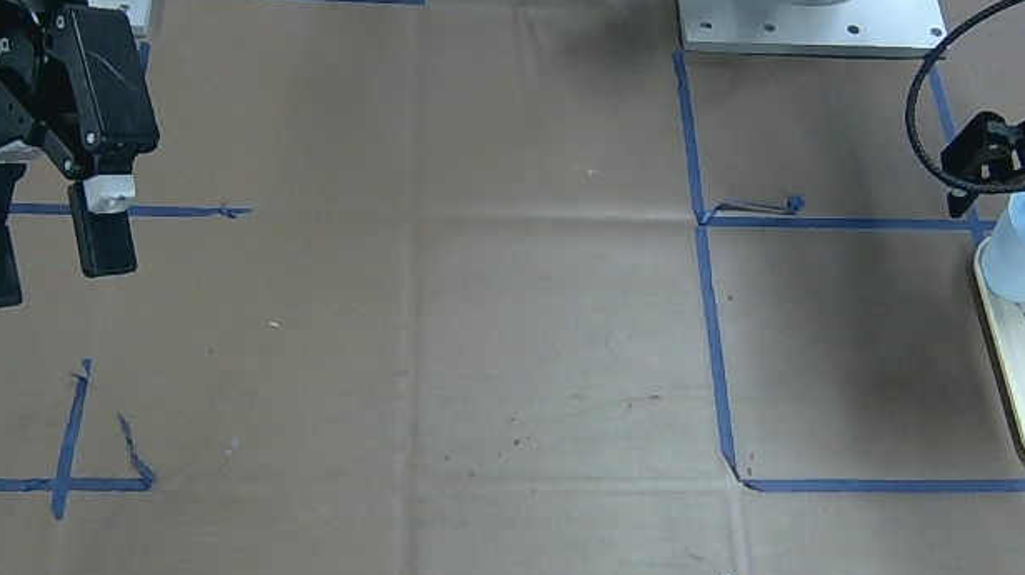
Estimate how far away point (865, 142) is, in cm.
103.6
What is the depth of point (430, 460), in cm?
86.2
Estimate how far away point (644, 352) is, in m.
0.918
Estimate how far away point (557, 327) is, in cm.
92.4
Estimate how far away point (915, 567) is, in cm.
83.9
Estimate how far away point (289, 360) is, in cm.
90.1
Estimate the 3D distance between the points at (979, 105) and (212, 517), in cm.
76.0
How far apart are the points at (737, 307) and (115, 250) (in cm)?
58.8
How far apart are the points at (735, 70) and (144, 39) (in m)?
0.540
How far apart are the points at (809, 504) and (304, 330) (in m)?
0.407
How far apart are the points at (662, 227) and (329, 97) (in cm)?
31.7
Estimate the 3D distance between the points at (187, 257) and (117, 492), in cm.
20.4
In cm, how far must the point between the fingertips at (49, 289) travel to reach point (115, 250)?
5.6
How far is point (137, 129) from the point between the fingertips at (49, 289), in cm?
8.9
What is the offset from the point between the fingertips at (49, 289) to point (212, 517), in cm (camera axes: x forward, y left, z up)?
33.4, 1.3, -15.8
